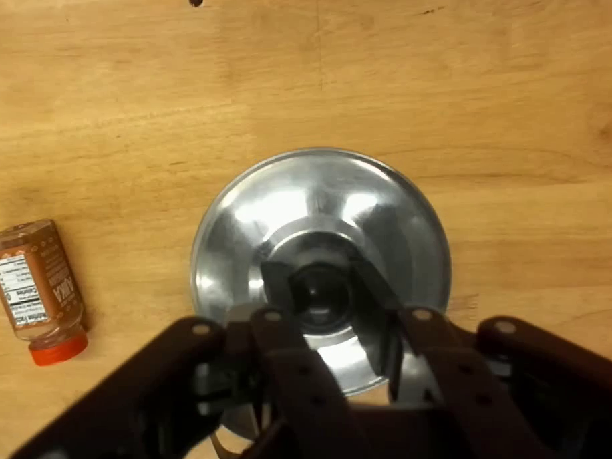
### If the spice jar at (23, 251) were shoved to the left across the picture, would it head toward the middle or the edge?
The edge.

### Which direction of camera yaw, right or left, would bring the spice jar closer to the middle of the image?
Left.

